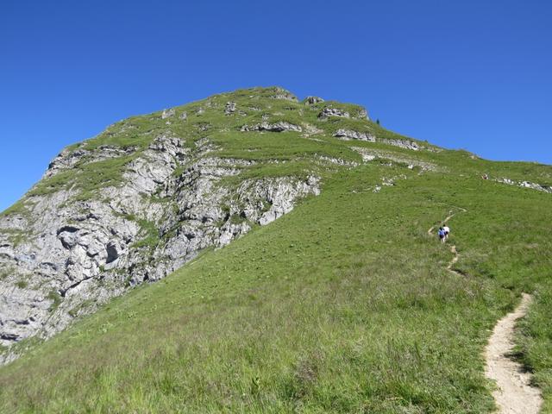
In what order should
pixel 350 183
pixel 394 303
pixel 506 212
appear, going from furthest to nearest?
1. pixel 350 183
2. pixel 506 212
3. pixel 394 303

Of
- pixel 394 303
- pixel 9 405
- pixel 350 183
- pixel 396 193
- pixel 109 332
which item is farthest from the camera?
pixel 350 183

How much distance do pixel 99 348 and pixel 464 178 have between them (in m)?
57.8

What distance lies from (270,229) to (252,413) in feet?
133

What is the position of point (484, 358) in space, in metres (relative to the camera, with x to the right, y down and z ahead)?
(5.47, 3.98, 8.33)

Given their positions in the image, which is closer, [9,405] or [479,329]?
[9,405]

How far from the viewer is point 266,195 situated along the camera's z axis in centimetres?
6231

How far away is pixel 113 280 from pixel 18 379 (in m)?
63.5

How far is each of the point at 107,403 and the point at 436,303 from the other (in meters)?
11.8

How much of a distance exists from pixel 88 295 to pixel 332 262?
228 ft

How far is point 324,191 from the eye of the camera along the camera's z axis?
6050 centimetres

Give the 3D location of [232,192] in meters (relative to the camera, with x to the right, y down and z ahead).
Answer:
(-9.42, -3.08, 68.56)

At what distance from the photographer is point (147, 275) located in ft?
212

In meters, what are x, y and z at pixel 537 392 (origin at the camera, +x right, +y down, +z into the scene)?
(5.65, 4.01, 6.85)

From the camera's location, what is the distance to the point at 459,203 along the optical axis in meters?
38.7

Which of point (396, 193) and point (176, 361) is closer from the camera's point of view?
point (176, 361)

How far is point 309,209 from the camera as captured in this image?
50688mm

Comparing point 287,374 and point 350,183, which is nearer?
point 287,374

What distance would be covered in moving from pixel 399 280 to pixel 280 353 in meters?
10.8

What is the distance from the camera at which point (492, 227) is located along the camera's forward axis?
26984mm

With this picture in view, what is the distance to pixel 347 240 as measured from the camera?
31.9 m

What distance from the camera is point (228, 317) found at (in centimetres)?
1759

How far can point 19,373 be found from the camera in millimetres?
19828
